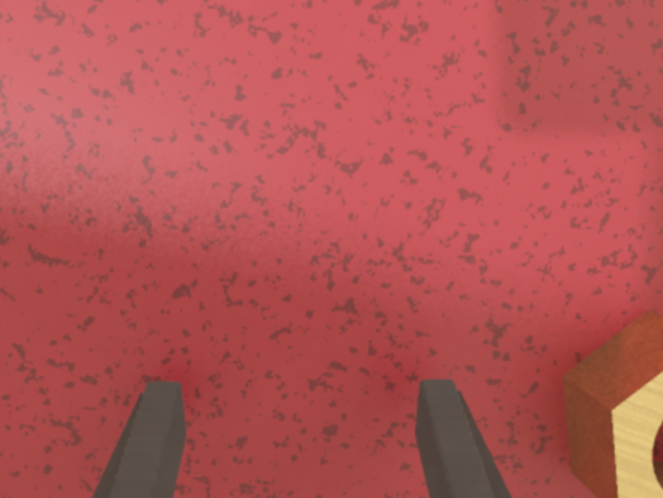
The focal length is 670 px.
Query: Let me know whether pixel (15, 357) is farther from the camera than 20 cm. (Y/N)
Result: N.
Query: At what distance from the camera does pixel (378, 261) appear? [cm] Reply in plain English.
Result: From where the picture was taken, pixel (378, 261) is about 11.4 cm away.
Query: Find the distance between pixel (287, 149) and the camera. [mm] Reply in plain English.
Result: Relative to the camera, pixel (287, 149) sits at a depth of 109 mm.
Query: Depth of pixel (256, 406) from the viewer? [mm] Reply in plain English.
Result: The estimated depth of pixel (256, 406) from the camera is 115 mm.
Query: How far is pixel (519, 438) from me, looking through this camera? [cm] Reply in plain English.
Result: Along the camera's viewing axis, pixel (519, 438) is 12.1 cm out.
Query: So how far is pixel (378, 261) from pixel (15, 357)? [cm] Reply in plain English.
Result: The direct distance between pixel (378, 261) and pixel (15, 357) works out to 6.2 cm.
